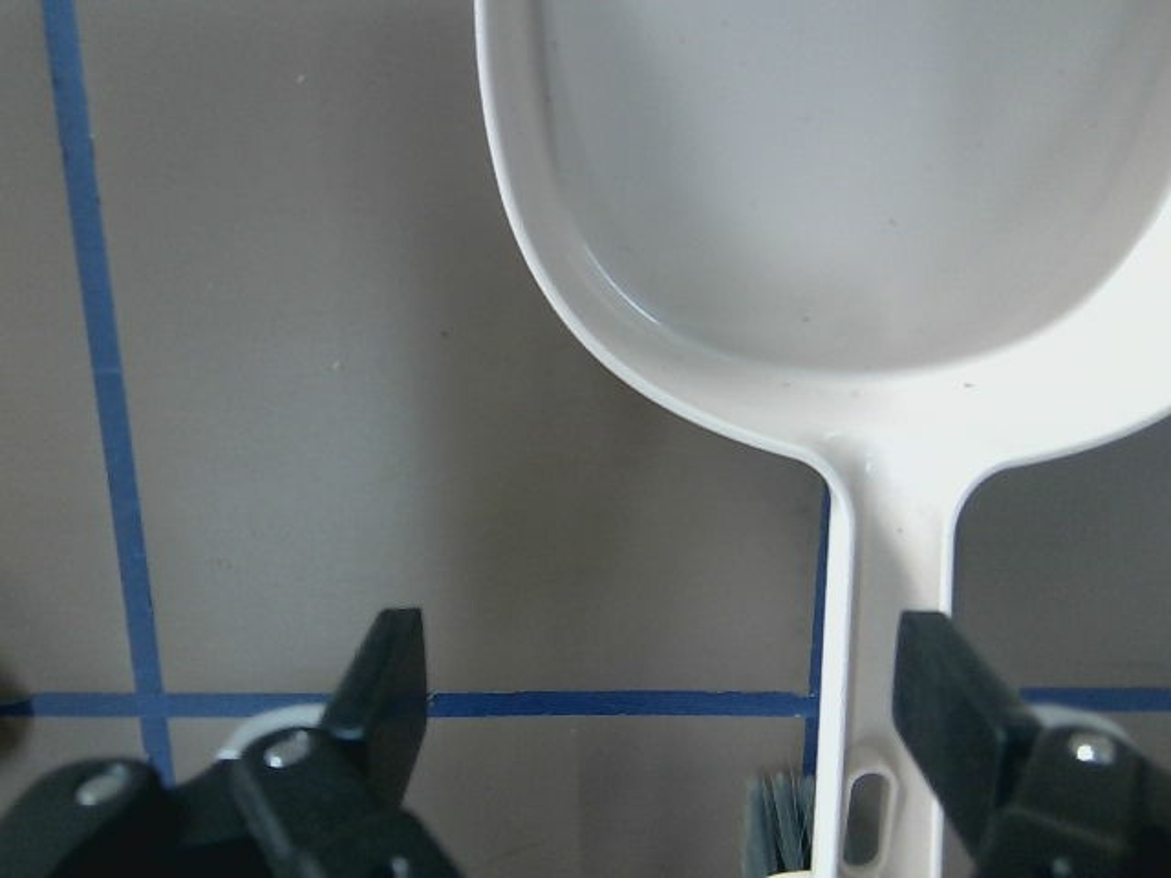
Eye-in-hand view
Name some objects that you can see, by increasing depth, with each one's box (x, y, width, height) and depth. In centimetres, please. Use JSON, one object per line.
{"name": "white plastic pan", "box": [476, 0, 695, 878], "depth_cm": 25.7}
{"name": "brush with grey bristles", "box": [741, 772, 73, 106], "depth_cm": 29.7}

